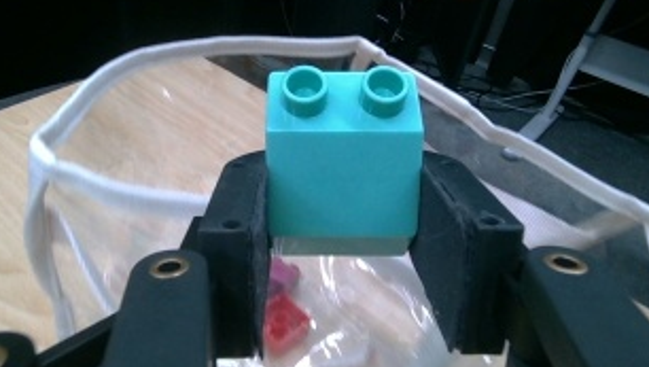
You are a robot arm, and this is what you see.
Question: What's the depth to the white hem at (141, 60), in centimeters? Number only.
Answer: 23.3

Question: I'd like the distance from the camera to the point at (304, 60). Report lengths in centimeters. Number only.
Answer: 27.5

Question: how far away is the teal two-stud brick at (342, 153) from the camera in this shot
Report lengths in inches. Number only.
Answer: 3.8

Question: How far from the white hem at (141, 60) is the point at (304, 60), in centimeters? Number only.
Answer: 9.4

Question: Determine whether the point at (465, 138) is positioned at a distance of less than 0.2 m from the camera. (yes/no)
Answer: no

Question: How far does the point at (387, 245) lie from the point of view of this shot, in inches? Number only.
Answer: 4.0

